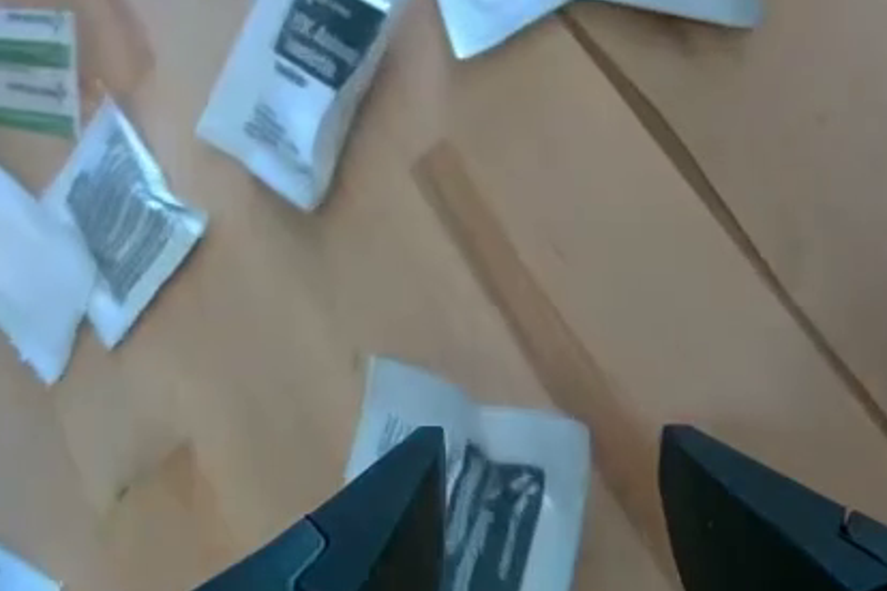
[request] Would shifting the pale packet at pixel (13, 255) a little to the left in the picture bring it closer to the white packet at pixel (307, 50) there?
[reply] No.
[request] If this shot were displayed mirrored, like a selfie preview, is the white packet at pixel (307, 50) on the right or left of the pale packet at pixel (13, 255)?
[reply] Left.
[request] Suppose the image is rotated 180 degrees. Which of the pale packet at pixel (13, 255) or the white packet at pixel (307, 50) would end up nearer the bottom edge?
[reply] The white packet.
